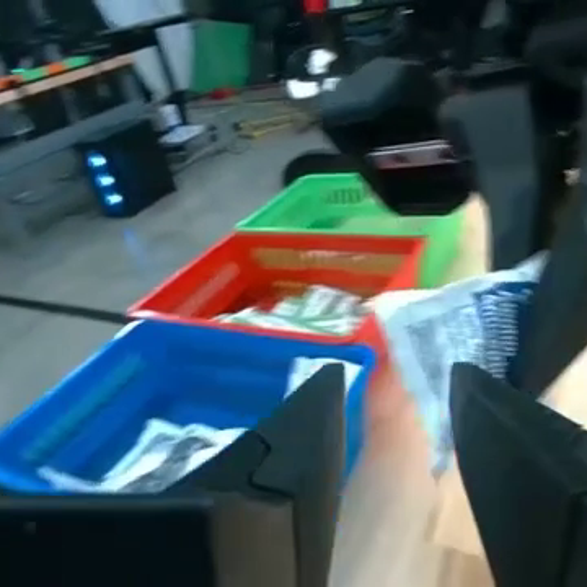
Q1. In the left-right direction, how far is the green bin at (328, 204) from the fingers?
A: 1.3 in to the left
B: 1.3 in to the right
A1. A

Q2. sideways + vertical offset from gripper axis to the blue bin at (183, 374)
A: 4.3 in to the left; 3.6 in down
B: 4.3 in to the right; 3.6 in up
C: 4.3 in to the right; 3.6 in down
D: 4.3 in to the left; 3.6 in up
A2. A

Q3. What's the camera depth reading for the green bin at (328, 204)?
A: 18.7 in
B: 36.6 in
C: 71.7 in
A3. A

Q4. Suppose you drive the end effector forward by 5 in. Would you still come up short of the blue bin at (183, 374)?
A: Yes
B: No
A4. A

